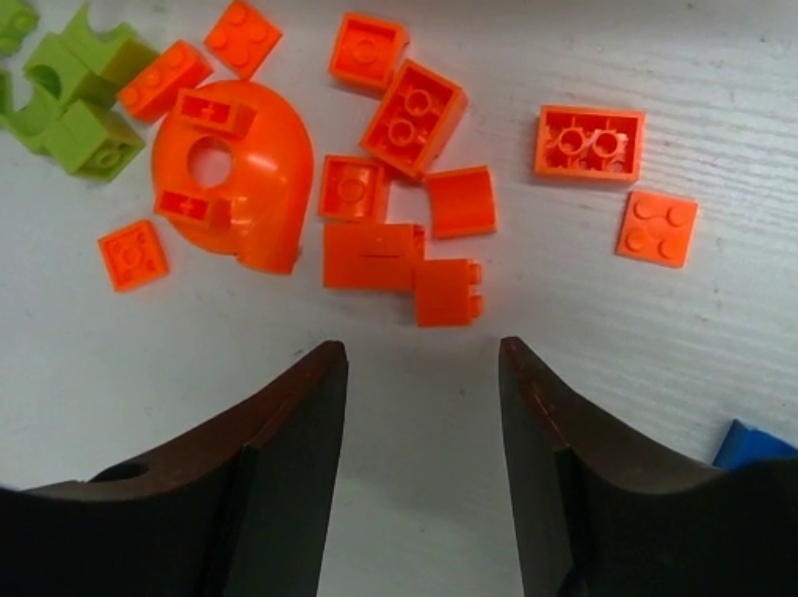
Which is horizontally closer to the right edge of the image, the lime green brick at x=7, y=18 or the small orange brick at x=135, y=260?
the small orange brick
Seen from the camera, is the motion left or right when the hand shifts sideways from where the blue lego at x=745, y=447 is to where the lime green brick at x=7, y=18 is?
left
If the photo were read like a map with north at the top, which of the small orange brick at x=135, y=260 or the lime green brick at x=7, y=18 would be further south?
the small orange brick
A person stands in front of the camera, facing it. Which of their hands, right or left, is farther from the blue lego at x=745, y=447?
right
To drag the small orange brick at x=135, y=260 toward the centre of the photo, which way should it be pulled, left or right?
right
